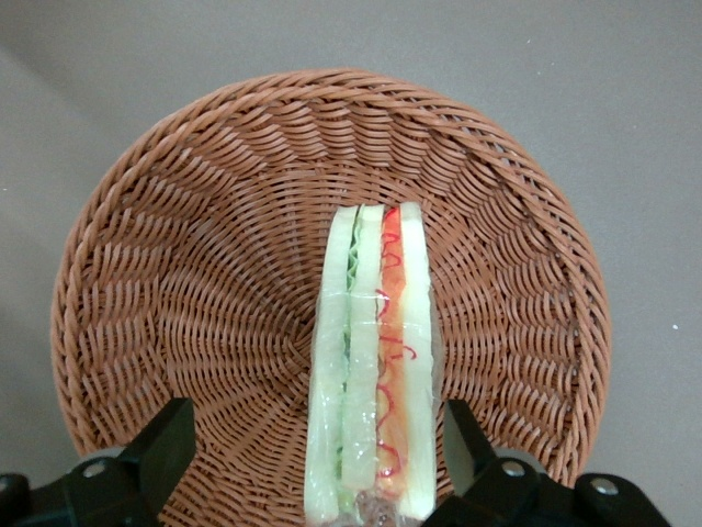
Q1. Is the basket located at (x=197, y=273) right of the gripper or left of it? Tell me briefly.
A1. To line up with the basket located at (x=197, y=273), the gripper must shift left.

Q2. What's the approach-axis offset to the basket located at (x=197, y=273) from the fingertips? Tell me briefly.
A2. The axial distance from the jaws to the basket located at (x=197, y=273) is 0.105 meters.

